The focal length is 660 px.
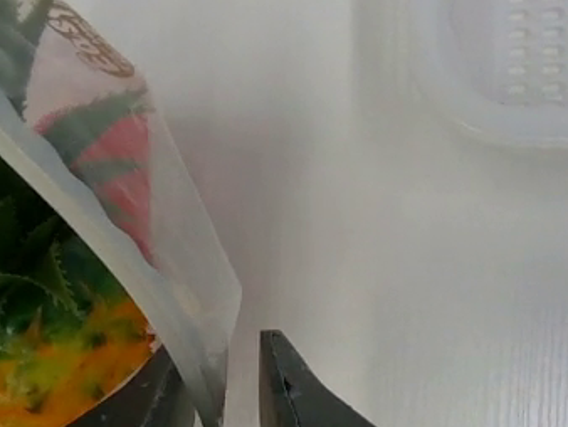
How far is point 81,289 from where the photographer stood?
0.207m

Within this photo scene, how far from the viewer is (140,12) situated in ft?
1.257

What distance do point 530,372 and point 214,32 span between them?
24.1cm

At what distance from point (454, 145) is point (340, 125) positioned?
5.8 cm

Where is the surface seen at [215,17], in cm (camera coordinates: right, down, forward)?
(-3.9, -10.9, 37.4)

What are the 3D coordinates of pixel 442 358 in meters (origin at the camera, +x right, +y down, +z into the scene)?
(0.075, 0.069, 0.314)

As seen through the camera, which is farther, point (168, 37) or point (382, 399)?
point (168, 37)

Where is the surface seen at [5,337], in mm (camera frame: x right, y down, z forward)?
(-86, 38, 196)

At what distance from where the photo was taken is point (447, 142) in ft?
1.103

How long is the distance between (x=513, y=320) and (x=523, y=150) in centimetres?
8.3

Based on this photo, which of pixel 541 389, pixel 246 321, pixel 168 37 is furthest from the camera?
pixel 168 37

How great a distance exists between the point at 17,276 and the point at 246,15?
0.228 meters

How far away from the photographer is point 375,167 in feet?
1.114

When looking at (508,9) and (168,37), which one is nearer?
(508,9)

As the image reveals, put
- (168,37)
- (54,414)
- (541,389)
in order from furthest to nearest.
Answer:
(168,37) > (541,389) > (54,414)

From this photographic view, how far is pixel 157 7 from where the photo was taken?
15.03 inches

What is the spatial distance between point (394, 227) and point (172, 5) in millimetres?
180

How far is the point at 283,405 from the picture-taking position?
9.8cm

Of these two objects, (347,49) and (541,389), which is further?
(347,49)

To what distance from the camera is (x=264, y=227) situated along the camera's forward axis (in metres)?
0.342

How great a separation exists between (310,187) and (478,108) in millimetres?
92

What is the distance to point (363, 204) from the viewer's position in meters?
0.336

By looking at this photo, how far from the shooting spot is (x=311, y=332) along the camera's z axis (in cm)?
32.7
